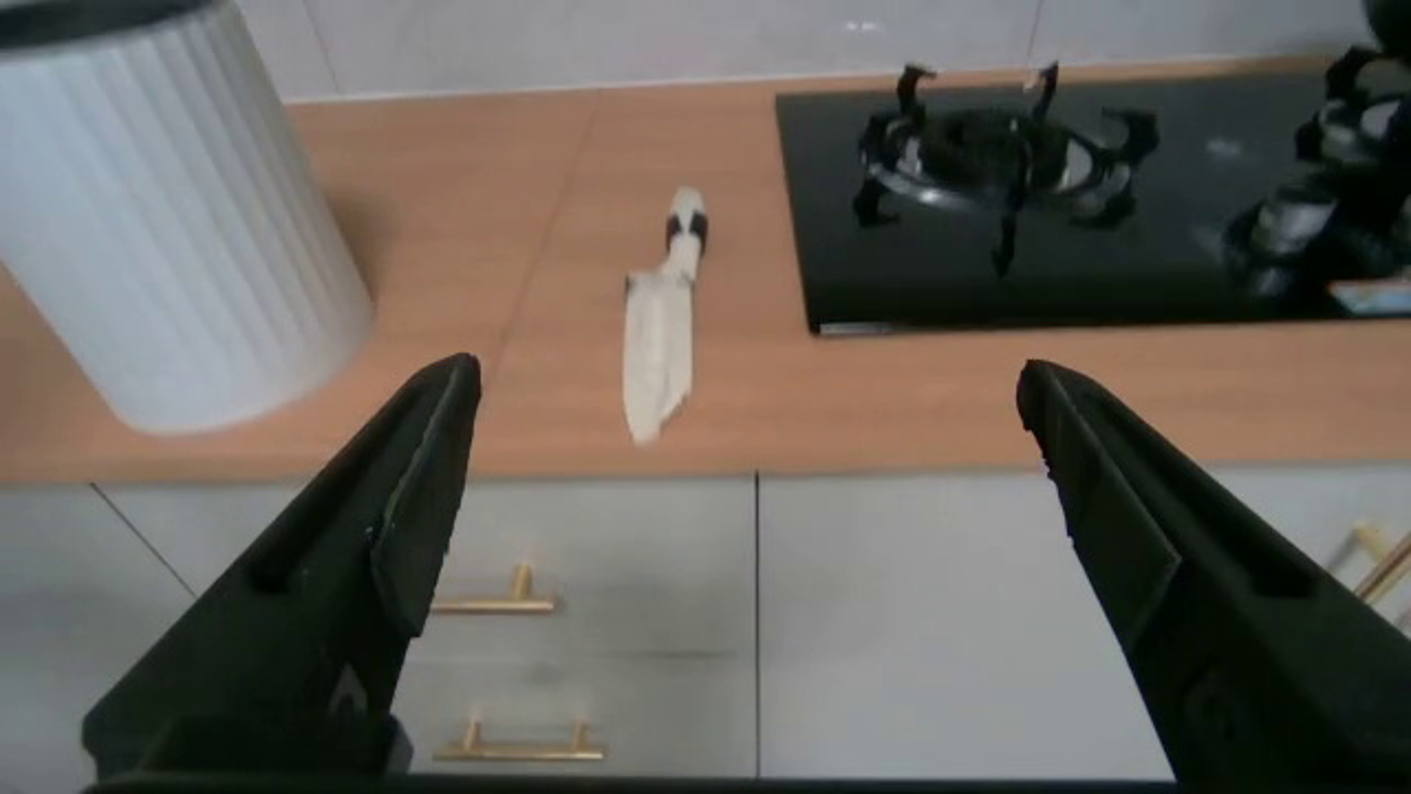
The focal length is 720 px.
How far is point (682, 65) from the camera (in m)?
0.792
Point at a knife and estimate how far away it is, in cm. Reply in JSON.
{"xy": [658, 342], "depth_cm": 39.6}
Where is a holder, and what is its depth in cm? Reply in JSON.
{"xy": [170, 232], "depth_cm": 34.3}
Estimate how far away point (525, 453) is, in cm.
37.8
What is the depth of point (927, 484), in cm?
39.5
